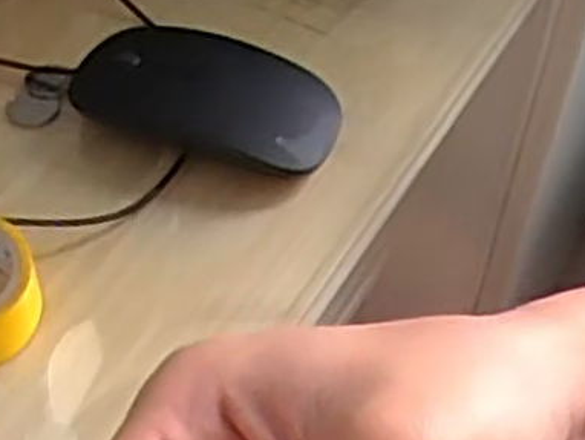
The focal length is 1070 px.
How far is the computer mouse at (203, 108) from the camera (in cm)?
43.9
